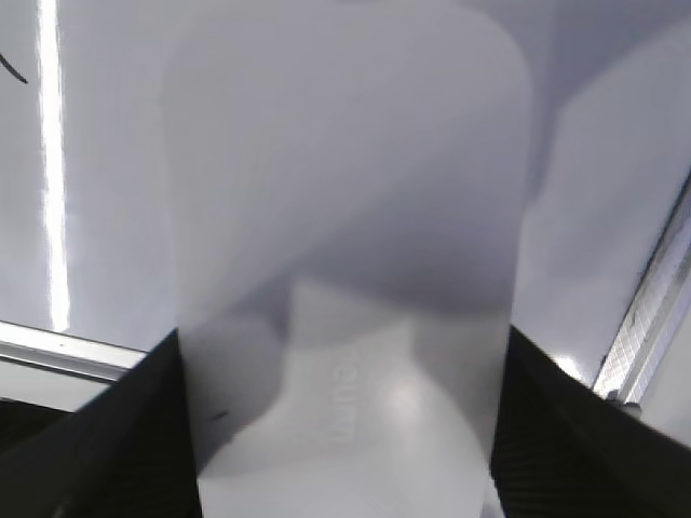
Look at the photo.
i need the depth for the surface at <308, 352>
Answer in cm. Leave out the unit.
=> 9.4
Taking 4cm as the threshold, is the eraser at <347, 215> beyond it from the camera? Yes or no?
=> Yes.
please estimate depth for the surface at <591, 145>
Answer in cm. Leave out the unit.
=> 17.6
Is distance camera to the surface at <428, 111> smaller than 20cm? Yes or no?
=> Yes.
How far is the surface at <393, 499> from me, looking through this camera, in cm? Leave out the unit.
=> 10.8
